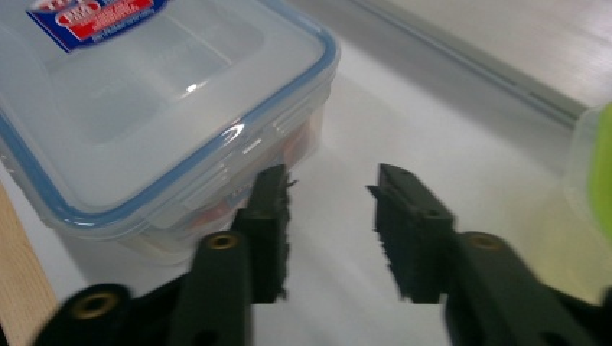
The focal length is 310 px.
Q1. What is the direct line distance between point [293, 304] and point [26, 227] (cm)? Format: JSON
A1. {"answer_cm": 14.7}

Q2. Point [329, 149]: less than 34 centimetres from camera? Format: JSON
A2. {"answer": true}

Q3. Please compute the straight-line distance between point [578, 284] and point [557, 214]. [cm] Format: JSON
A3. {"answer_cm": 3.6}

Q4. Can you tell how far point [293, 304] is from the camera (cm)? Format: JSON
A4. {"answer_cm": 14.5}

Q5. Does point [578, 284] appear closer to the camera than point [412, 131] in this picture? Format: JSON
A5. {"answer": true}

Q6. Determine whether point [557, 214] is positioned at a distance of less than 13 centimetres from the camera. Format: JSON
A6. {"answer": false}

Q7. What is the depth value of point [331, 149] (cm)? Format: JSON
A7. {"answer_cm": 18.6}

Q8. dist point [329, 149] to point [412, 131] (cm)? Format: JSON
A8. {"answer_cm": 5.3}

